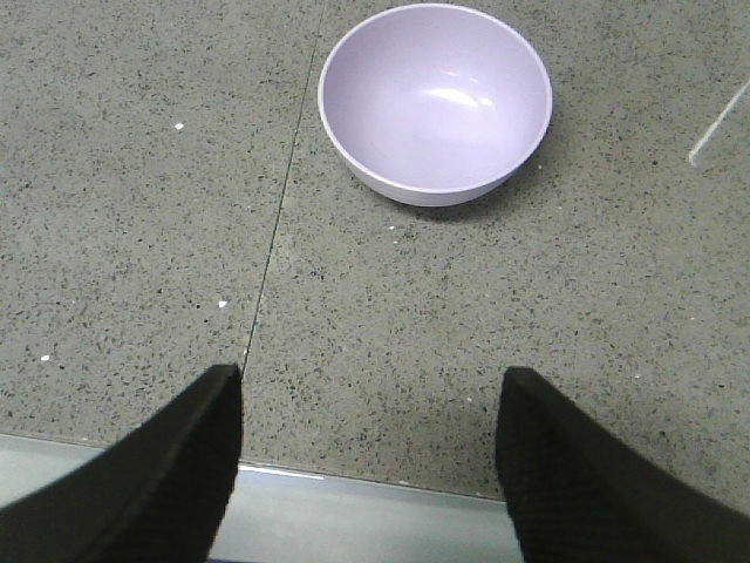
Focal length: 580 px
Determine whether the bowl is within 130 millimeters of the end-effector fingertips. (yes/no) No.
